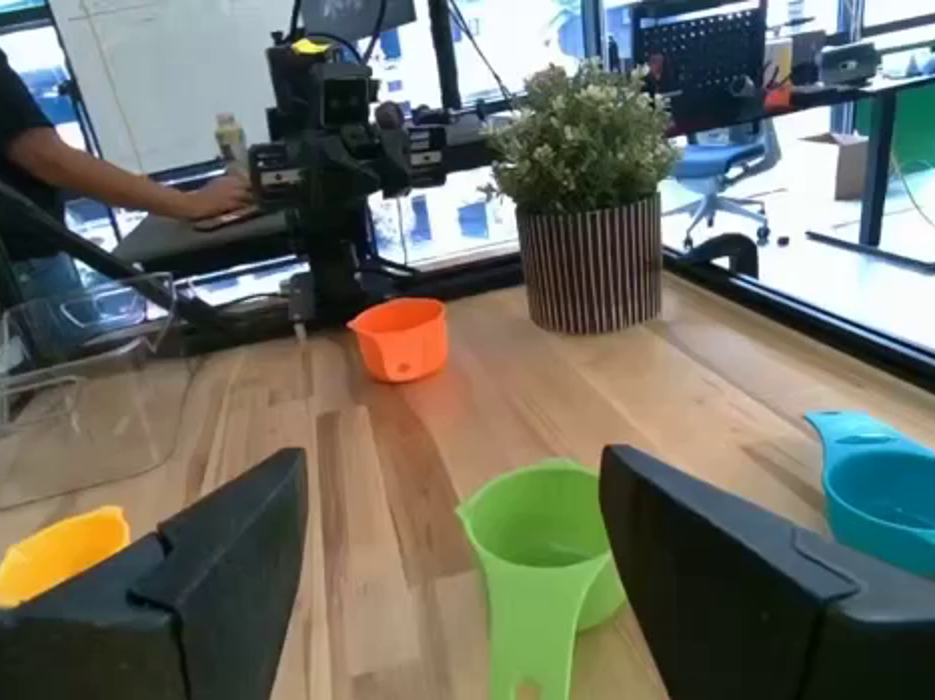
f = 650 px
Input: How far should I advance the hand so its fingertips are level with the light blue cup?
Output: ~6.8 inches
Input: With respect to the gripper, is the light blue cup located on the left or on the right?
Output: right
Input: Am I supposed to move up or down in my camera frame to point at the light blue cup?
Output: down
